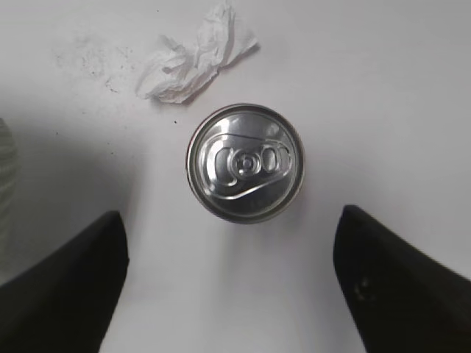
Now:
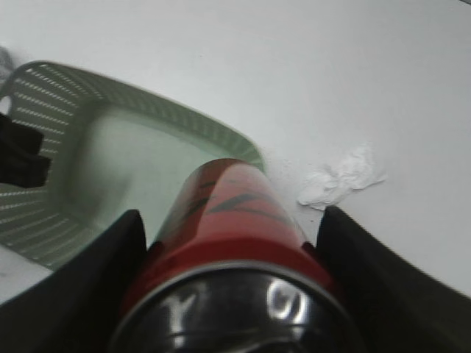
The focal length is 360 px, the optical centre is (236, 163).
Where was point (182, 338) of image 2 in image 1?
moved
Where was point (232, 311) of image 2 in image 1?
moved
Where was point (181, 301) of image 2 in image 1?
moved
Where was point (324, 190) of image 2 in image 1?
[166, 71]
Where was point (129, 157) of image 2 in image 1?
out of view
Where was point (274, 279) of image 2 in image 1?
moved
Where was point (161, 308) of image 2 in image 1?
moved
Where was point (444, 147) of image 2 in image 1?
out of view
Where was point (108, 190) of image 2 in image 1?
out of view
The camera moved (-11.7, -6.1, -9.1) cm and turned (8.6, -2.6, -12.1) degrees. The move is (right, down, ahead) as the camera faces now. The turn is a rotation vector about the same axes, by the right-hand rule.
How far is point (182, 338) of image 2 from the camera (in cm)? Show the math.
Match in image 1: it moved, so can't triangulate
Estimated depth ≈ 6.8 cm
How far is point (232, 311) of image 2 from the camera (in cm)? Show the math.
Match in image 1: it moved, so can't triangulate
Estimated depth ≈ 7.0 cm
